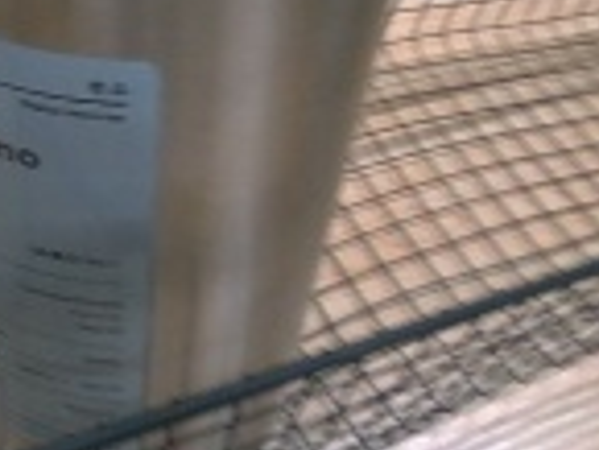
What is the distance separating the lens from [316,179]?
0.157 meters

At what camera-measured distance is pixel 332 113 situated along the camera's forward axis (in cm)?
14.8

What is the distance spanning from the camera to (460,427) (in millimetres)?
249

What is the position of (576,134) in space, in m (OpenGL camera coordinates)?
(0.100, 0.032, -0.342)

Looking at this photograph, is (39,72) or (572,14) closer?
(39,72)

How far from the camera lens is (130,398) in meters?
0.173

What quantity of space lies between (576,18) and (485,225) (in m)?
0.137

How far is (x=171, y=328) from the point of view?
6.24 inches

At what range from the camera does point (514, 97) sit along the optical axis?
1.155ft

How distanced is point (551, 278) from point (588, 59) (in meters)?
0.222

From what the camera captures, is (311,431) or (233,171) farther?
(311,431)

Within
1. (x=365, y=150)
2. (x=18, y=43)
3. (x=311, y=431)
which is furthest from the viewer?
(x=365, y=150)

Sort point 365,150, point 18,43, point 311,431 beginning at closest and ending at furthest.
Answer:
point 18,43 < point 311,431 < point 365,150

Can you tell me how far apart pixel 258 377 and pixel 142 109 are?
0.173 feet

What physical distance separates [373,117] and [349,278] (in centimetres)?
7.7

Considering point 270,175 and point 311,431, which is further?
point 311,431

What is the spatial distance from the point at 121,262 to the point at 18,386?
0.163ft

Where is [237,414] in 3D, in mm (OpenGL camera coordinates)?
(-14, -42, -193)

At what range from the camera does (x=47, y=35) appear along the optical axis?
0.114 m

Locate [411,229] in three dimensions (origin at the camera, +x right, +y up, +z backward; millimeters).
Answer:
(35, -2, -295)

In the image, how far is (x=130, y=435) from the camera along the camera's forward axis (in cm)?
14.0

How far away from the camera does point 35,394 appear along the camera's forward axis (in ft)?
0.574

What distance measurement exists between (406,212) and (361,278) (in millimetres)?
34
